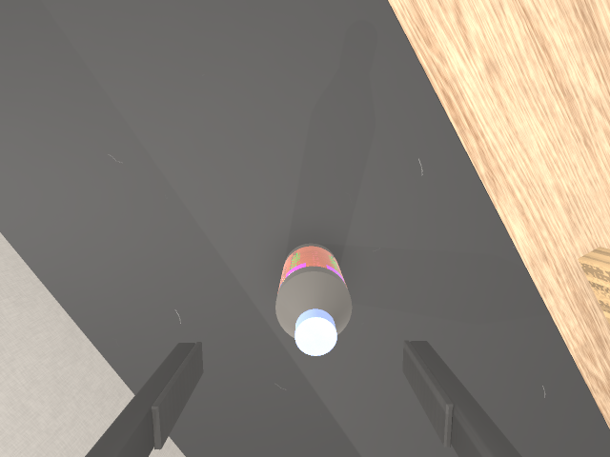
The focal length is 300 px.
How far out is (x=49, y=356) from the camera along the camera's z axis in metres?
0.536

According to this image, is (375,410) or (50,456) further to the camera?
(50,456)

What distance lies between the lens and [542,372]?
0.386 metres

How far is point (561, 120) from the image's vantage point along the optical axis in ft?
3.655

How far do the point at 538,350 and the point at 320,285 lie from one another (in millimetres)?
339

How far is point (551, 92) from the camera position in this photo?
1097 mm

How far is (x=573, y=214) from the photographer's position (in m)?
1.177

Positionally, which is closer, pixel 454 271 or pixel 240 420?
pixel 454 271

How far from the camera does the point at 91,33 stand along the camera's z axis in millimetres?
314

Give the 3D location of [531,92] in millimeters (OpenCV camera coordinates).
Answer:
(840, -504, 1097)

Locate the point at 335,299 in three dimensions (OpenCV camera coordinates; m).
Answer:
(0.025, 0.057, 0.238)

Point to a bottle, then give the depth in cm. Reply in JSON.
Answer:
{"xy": [313, 299], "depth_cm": 23.0}

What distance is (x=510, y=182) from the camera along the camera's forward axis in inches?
45.42

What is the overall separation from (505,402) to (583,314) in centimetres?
126.1

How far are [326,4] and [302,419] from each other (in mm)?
501

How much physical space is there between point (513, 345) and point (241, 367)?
0.351m

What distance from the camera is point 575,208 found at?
46.18 inches

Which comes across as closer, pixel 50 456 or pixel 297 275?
pixel 297 275
